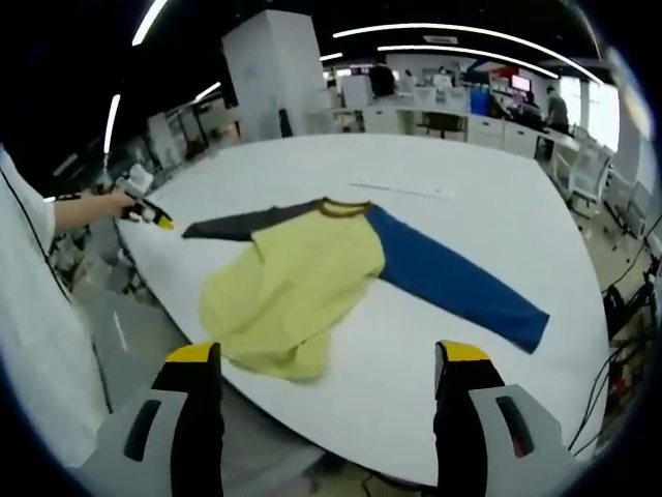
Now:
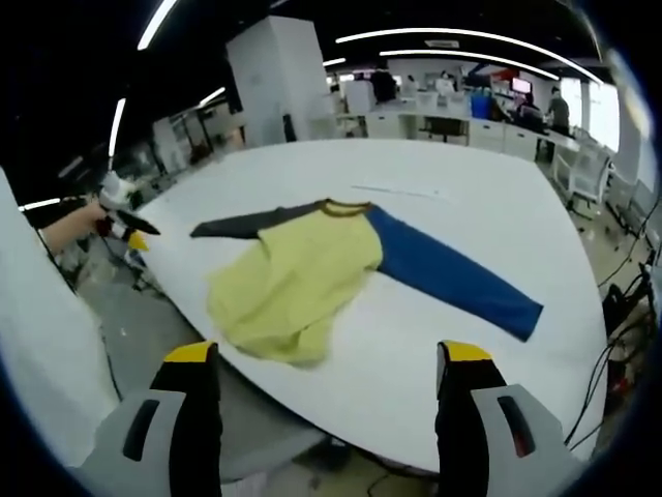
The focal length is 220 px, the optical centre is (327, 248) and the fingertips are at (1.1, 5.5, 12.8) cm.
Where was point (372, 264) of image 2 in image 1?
[374, 271]
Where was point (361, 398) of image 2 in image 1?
[361, 415]
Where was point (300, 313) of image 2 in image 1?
[297, 323]
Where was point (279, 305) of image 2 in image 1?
[275, 315]
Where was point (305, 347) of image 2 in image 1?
[303, 364]
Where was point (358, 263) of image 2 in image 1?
[358, 269]
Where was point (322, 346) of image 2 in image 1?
[321, 363]
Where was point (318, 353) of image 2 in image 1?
[315, 371]
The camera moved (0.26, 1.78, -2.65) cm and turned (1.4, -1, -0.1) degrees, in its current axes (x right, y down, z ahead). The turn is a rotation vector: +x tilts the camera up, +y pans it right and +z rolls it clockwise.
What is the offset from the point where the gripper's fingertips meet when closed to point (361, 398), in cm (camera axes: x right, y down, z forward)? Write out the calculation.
Match in image 1: (361, 415)
Lens distortion: too large to triangulate
Depth ≈ 22.6 cm
Right of the camera ≈ 4.3 cm
Down from the camera ≈ 18.6 cm
From the fingertips = (right, down, depth) - fingertips = (4.3, 18.6, 22.6) - (1.1, 5.5, 12.8) = (3.2, 13.1, 9.8) cm
Between the fingers? no
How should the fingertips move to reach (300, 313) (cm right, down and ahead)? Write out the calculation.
Match in image 1: (297, 323)
Lens distortion: too large to triangulate
Depth ≈ 32.7 cm
Right of the camera ≈ -4.1 cm
Down from the camera ≈ 9.9 cm
From the fingertips = (right, down, depth) - fingertips = (-4.1, 9.9, 32.7) - (1.1, 5.5, 12.8) = (-5.2, 4.4, 19.9) cm
Between the fingers? no
